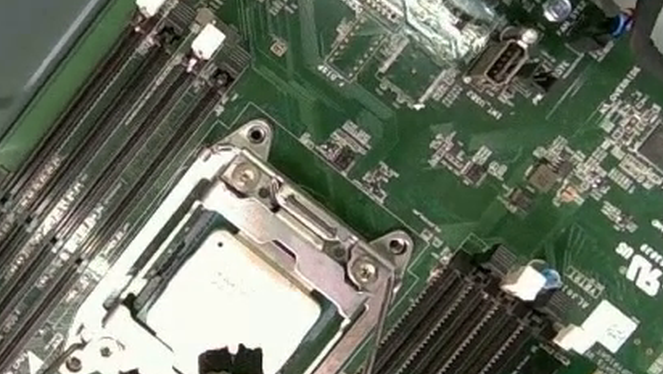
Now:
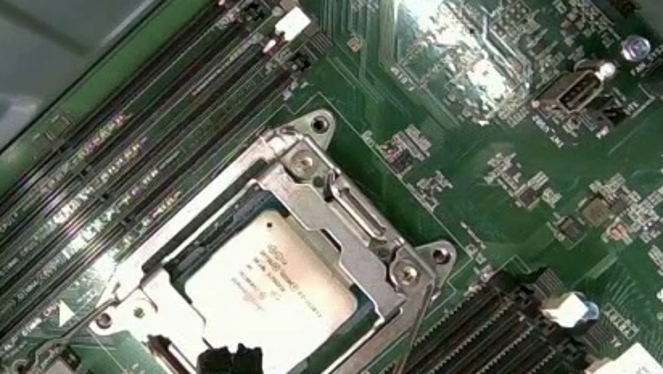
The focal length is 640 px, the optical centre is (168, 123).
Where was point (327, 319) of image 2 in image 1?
[293, 328]
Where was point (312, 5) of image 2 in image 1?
[230, 16]
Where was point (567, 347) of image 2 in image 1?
[532, 319]
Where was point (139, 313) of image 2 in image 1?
[106, 352]
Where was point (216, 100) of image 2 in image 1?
[149, 127]
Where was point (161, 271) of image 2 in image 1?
[121, 307]
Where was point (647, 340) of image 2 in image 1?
[613, 296]
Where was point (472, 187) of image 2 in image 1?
[418, 173]
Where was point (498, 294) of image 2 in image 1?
[458, 276]
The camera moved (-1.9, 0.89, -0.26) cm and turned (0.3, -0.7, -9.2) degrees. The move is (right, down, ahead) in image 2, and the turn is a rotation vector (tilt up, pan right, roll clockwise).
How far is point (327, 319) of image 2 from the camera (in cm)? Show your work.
Same point in image 1: (293, 328)
Lens distortion: small
Corrected for the turn = (293, 328) rotated by (-0.3, 0.7, 9.2) degrees = (267, 350)
Shift in x = 267 - 327 = -60 px
Pixels from centre = 267 - 168 = 99 px
Depth = (focal length * move right - pixels from centre * move ahead) / shift = (640 * (-1.9) - 99 * (-0.26)) / (-60) = (-1216 - (-25.74)) / (-60) = -1190.26 / (-60) = 19.8 cm
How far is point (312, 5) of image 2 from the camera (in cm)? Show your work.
Same point in image 1: (230, 16)
Lens distortion: small
Corrected for the turn = (230, 16) rotated by (-0.3, 0.7, 9.2) degrees = (254, 31)
Shift in x = 254 - 312 = -58 px
Pixels from centre = 254 - 168 = 86 px
Depth = (focal length * move right - pixels from centre * move ahead) / shift = (640 * (-1.9) - 86 * (-0.26)) / (-58) = (-1216 - (-22.36)) / (-58) = -1193.64 / (-58) = 20.6 cm
